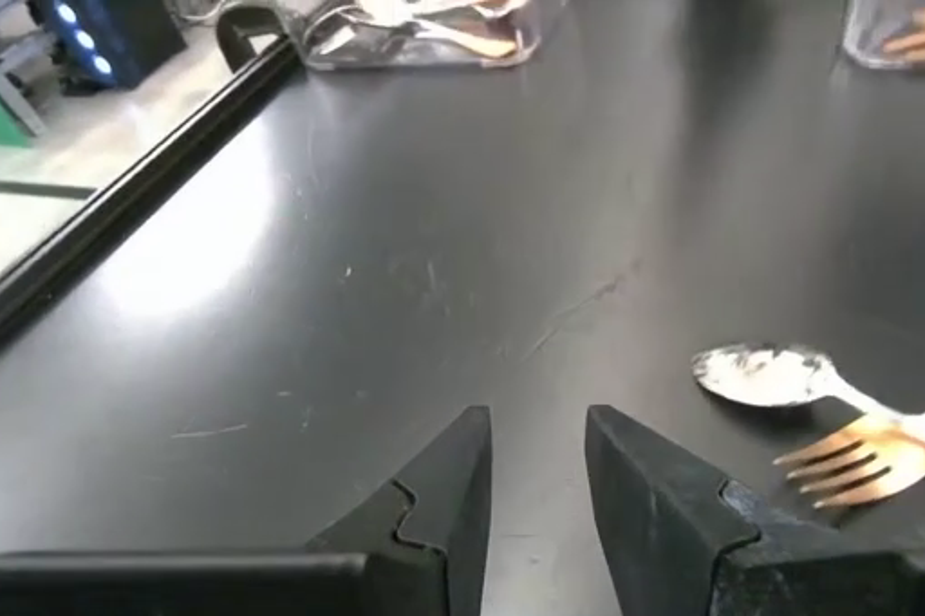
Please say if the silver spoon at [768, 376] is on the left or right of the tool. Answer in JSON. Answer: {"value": "right"}
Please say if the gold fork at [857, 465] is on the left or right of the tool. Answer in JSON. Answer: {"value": "right"}
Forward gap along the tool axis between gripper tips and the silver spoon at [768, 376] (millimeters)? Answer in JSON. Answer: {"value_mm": 111}
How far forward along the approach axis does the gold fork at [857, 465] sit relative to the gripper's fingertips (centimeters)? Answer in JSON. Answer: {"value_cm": 7.8}
